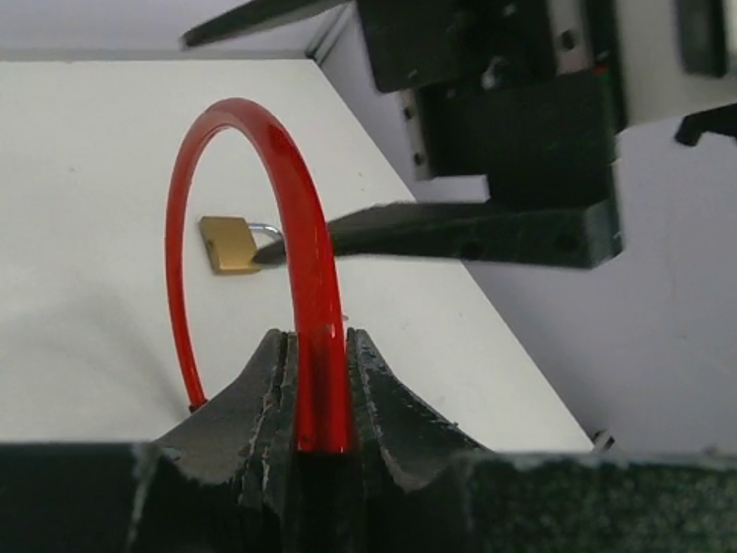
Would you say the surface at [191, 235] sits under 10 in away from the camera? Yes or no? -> no
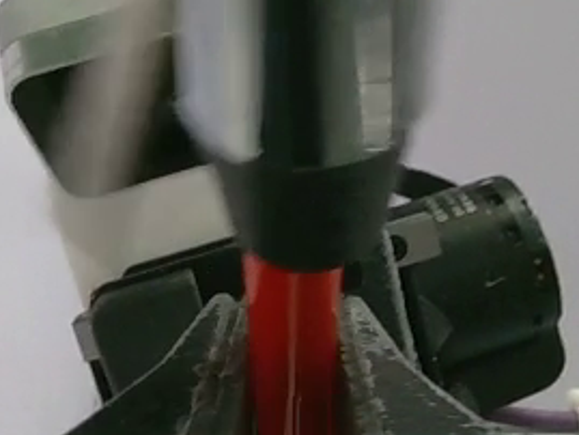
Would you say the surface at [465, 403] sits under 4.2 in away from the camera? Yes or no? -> no
